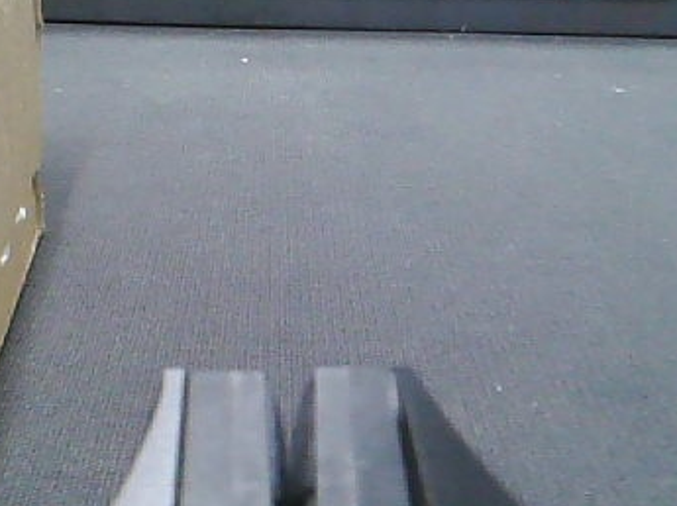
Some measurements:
What is the depth value of point <57, 363>? Report lengths in millimetres.

~404 mm

What's the depth of point <332, 226> in this frame? Report lengths in millimetres.

~534 mm

Check if the desk at <481, 189> is closer to camera than point <52, 448>. Write 1 for yes and 0 for no.

0

What's the depth to point <242, 159>? Report lengths in millimetres.

~624 mm

Judging from the image, how far is point <332, 226> from point <289, 4>? Report lengths in millimetres.

~503 mm

Could you estimate how far point <289, 4> is from the camera? Report lengths in millimetres.

~973 mm

